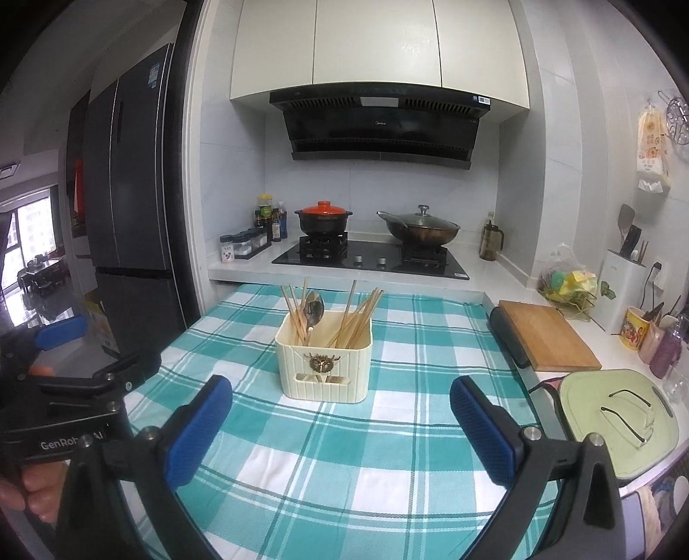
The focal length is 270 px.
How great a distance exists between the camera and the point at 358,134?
1017 mm

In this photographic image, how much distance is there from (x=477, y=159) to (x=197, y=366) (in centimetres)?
143.6

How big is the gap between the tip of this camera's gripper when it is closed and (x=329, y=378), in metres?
0.31

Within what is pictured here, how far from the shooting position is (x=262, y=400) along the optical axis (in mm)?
446

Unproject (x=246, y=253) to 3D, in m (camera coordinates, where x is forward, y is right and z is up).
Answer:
(1.051, -0.388, 0.184)

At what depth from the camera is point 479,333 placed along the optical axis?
0.65m

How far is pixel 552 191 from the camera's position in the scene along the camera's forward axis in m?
0.65

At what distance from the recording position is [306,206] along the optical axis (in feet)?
4.42

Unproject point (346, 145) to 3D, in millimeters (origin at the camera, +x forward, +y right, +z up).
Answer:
(1093, 33, 711)

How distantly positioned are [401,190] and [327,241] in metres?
0.48

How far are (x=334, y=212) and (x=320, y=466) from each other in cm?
92.2

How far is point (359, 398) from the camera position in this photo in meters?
0.45

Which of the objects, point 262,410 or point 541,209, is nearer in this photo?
point 262,410

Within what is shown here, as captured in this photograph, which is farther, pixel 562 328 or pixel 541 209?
pixel 541 209

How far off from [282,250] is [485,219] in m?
1.03

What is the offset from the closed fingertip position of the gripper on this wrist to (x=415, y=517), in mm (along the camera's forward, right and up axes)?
(117, 98, -251)

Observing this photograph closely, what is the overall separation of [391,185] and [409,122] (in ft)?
1.16

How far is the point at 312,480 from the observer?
0.31 metres

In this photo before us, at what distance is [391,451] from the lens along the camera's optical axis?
0.35 m

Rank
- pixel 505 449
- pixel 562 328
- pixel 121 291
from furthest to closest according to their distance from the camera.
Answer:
pixel 121 291, pixel 562 328, pixel 505 449

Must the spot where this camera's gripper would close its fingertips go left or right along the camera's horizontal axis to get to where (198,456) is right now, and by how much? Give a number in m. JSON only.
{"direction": "left", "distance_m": 0.054}

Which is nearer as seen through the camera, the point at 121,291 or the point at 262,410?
the point at 262,410

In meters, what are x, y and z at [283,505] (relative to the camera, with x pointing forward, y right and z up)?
(0.265, -0.074, -0.274)

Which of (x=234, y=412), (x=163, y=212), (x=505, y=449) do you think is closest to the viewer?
(x=505, y=449)

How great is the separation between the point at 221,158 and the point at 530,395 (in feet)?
4.13

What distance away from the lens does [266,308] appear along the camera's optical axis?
2.540 feet

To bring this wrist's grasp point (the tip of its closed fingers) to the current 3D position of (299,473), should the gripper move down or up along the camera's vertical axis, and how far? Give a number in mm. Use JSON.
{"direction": "down", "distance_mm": 215}
